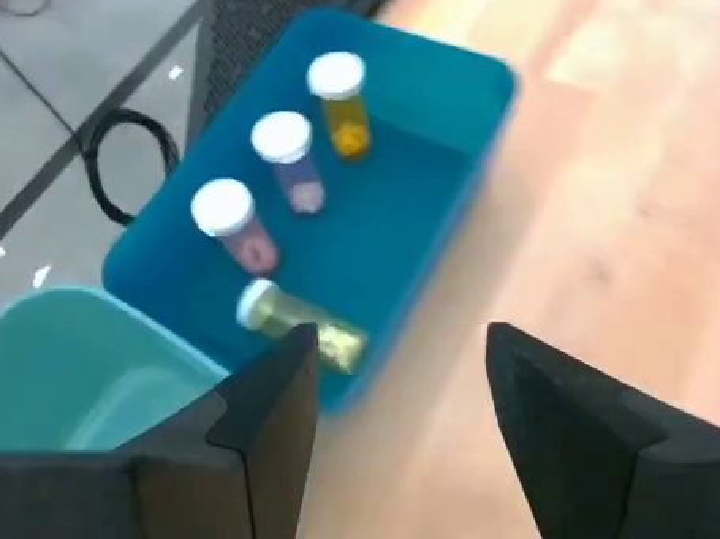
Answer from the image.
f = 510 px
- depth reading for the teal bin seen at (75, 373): 0.24 m
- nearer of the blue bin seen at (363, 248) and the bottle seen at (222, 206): the bottle
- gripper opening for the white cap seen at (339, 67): 0.03 m
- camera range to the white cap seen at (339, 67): 0.25 m
